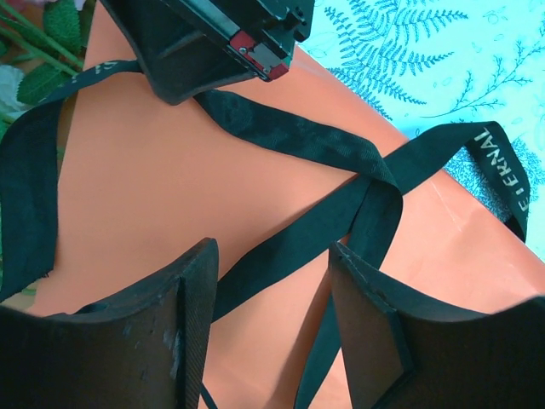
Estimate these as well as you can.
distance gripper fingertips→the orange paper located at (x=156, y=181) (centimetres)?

About 7.3 cm straight-line.

